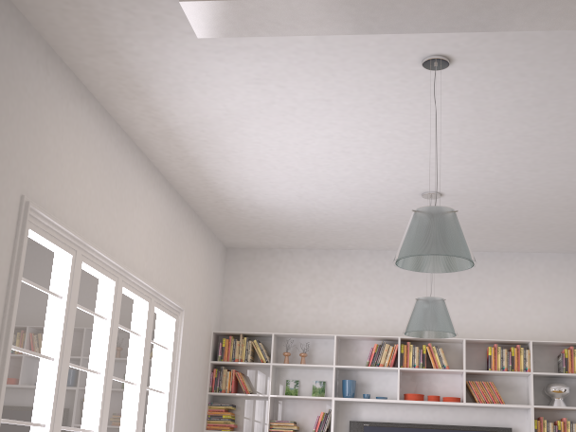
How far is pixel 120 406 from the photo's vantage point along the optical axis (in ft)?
21.3

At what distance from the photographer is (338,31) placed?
4384 mm

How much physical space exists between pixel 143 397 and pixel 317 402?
8.59 ft

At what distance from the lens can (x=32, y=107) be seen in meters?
4.90

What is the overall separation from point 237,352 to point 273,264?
1.14m

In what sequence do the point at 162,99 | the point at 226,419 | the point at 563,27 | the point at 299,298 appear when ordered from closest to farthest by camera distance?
the point at 563,27 → the point at 162,99 → the point at 226,419 → the point at 299,298

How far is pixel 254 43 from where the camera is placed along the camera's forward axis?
16.2 feet

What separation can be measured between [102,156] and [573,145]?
3.42 meters

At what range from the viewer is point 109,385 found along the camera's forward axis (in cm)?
612

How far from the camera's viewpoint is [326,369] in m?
8.95

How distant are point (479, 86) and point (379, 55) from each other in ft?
2.48

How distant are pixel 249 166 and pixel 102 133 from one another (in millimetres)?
1433

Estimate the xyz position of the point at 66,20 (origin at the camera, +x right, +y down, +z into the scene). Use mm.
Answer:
(-1255, -1111, 4802)

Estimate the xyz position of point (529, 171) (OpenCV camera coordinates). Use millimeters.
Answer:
(1937, -362, 6709)

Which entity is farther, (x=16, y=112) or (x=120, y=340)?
(x=120, y=340)

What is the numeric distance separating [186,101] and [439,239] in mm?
2192

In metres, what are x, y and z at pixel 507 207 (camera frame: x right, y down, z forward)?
(2.01, -0.07, 7.67)

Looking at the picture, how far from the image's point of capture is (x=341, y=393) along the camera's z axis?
8.93 m

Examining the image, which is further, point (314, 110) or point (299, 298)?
point (299, 298)

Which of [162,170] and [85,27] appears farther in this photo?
[162,170]

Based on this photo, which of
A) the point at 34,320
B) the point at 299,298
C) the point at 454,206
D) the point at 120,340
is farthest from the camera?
the point at 299,298

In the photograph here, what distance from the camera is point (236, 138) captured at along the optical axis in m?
6.40

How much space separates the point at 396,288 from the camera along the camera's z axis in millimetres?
9263
